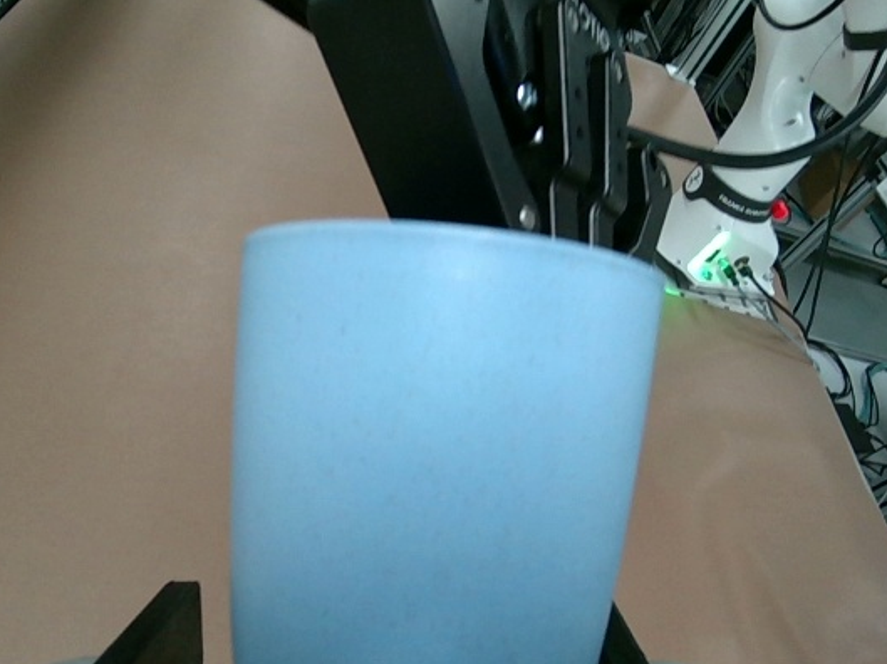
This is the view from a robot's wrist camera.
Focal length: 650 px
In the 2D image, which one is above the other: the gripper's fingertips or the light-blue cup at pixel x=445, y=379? the light-blue cup at pixel x=445, y=379
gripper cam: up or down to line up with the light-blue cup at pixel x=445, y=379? up
